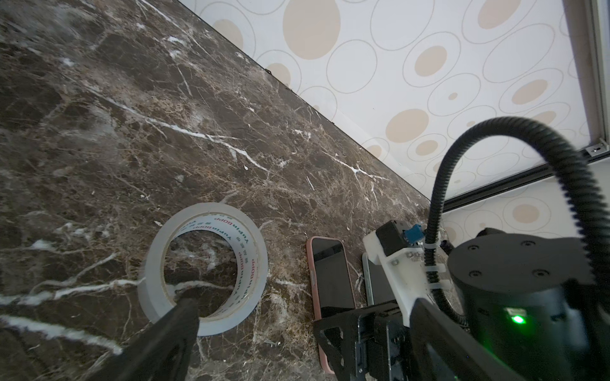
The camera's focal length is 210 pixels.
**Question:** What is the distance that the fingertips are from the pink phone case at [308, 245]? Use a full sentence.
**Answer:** The distance separating the pink phone case at [308, 245] from the fingertips is 8.1 in.

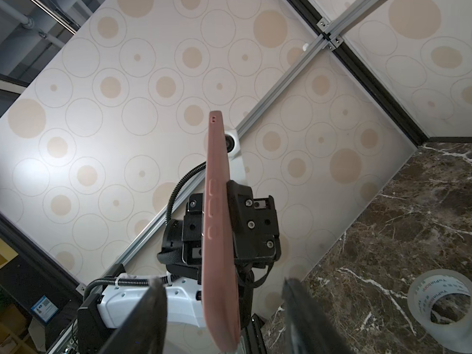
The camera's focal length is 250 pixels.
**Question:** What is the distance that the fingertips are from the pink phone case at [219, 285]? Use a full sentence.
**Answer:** The distance separating the pink phone case at [219, 285] from the fingertips is 0.7 in.

